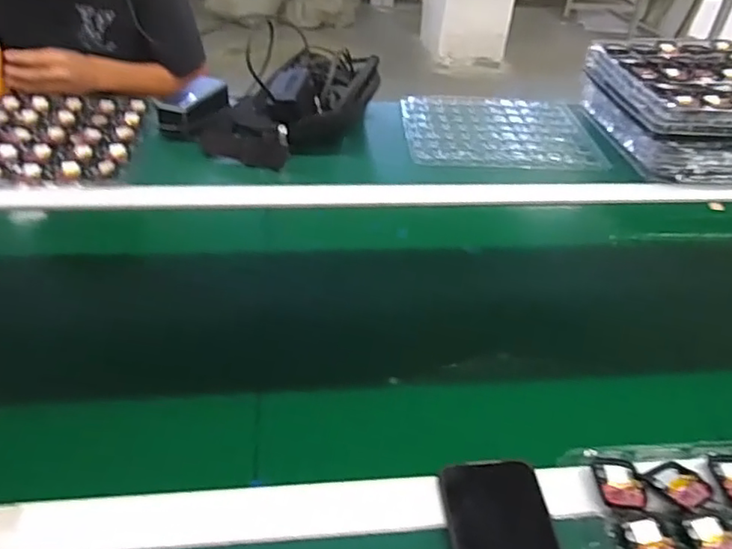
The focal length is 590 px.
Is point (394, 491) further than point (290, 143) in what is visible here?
No

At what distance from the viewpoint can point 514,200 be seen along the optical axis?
87.4 cm

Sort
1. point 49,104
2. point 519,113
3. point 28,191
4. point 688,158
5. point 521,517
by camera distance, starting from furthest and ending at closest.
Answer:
point 519,113
point 49,104
point 688,158
point 28,191
point 521,517

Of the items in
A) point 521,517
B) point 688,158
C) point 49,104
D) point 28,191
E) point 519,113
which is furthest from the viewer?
point 519,113

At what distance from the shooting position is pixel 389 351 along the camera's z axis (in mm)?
1420

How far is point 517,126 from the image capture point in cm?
100.5

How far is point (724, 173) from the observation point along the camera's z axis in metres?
0.865

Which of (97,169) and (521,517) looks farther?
(97,169)

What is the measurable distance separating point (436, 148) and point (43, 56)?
665mm

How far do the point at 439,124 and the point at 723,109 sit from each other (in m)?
0.411

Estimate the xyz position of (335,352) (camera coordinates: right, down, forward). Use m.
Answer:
(-0.071, 0.182, 1.364)

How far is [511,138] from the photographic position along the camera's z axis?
0.964 m

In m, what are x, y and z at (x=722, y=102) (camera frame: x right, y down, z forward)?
(0.503, -0.243, 0.826)

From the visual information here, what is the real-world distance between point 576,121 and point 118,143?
0.749 metres

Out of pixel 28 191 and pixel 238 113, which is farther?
pixel 238 113

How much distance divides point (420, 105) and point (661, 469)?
737 millimetres

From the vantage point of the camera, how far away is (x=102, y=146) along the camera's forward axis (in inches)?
32.91

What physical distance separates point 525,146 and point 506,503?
0.632 metres

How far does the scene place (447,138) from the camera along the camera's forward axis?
3.126 feet

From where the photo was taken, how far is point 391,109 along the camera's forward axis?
101.7 centimetres

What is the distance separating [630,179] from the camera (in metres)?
0.909

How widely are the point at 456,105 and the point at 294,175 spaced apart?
0.352m

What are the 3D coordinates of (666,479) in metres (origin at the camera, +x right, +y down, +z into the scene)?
(0.239, 0.163, 0.465)
